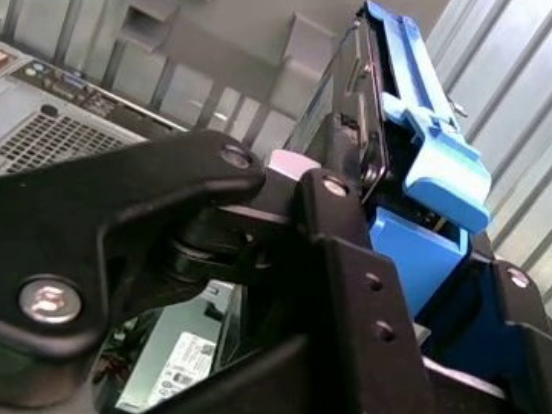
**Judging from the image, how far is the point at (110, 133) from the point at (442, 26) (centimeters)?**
25.6 centimeters

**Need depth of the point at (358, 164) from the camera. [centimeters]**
14.4 centimeters

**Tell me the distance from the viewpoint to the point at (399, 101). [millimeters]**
161 millimeters

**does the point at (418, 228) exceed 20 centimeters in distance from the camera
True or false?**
false

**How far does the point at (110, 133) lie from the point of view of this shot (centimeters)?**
44.5 centimeters

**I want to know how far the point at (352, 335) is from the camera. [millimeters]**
78 millimeters

